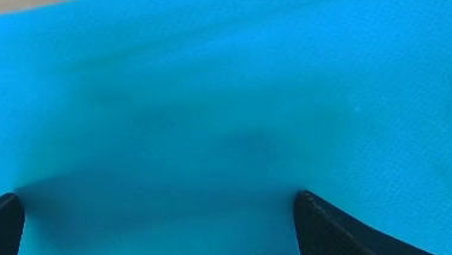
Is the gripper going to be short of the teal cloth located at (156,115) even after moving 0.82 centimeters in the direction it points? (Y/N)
Y
